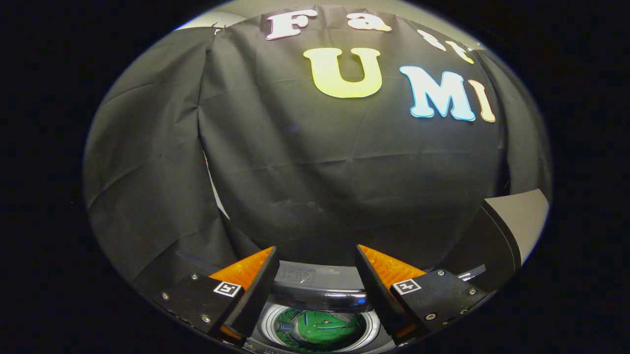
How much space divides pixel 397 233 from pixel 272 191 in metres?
0.647

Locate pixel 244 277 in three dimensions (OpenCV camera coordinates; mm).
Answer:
(-53, 76, 87)

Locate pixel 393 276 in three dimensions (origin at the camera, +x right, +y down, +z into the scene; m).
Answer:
(0.052, 0.075, 0.086)

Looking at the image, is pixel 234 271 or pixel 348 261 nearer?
pixel 234 271

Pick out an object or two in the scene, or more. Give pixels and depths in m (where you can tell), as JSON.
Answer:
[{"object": "booth wall", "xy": [320, 171], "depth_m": 0.626}, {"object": "light grey panel", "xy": [524, 216]}, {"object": "pale wall", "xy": [231, 10]}]

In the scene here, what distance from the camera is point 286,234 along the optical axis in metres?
0.719

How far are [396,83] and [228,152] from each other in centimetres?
76.2

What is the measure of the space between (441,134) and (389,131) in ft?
0.863

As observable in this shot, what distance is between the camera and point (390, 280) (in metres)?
0.082

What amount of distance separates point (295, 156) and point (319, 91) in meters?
0.311

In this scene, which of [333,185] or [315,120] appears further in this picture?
[333,185]

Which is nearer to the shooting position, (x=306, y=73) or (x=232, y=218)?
(x=306, y=73)

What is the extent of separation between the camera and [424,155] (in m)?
0.581

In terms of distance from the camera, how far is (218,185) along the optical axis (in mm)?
579

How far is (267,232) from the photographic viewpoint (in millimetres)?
709

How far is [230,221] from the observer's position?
0.650 m

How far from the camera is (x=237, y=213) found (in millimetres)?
650

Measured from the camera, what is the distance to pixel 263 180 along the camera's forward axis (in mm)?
619
